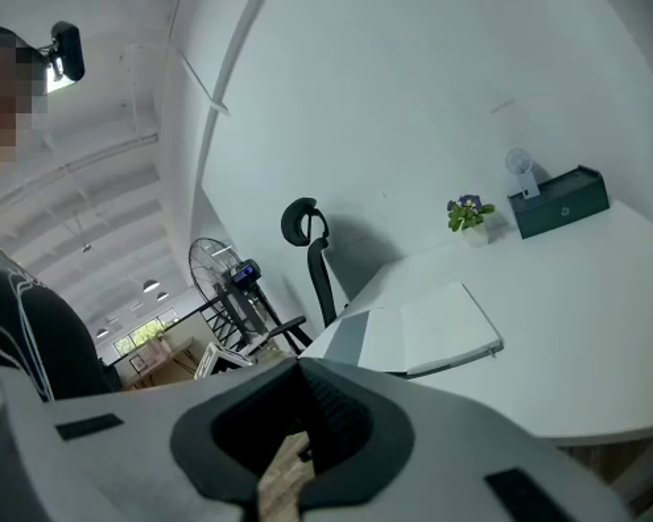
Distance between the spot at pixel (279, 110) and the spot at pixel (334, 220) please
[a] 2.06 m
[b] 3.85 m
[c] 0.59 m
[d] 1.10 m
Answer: c
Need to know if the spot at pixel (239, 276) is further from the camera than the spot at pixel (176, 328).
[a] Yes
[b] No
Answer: b
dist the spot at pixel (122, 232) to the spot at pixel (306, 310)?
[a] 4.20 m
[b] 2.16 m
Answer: a
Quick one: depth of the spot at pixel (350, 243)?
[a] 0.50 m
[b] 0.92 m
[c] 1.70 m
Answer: b
